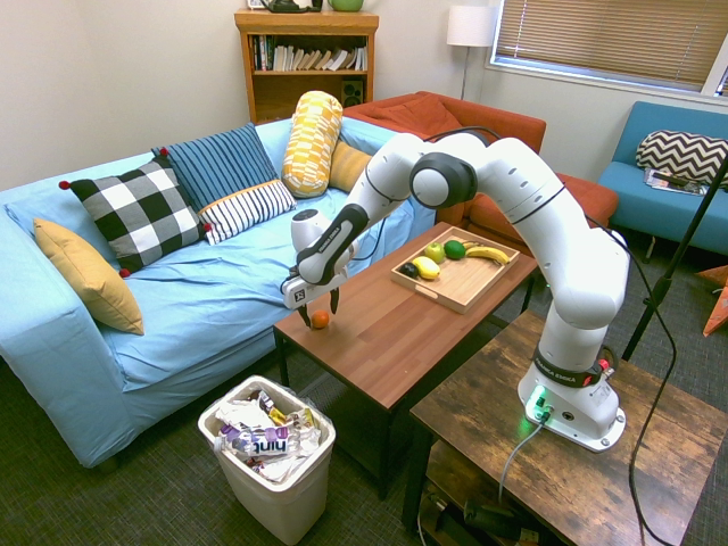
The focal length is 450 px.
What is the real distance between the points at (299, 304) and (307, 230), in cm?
22.4
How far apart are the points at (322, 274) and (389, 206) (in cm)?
22.8
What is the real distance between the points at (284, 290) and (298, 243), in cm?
13.9
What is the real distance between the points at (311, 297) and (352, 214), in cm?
37.1
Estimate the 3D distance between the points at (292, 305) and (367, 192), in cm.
42.5
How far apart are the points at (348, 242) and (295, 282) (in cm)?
27.7
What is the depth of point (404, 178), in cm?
89.8
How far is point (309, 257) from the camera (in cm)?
104.1
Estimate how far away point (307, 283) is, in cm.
121.9
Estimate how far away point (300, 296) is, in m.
1.223
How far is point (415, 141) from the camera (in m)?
0.879
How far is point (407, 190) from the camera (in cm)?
92.6
